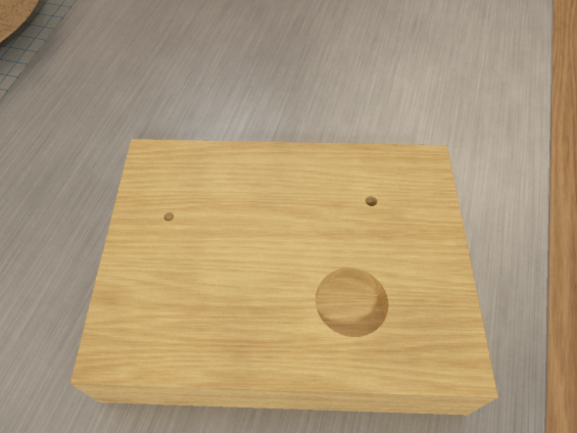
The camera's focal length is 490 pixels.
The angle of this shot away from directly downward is 31°.
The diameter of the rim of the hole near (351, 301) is 0.03 m.
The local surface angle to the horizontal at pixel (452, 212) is 0°.
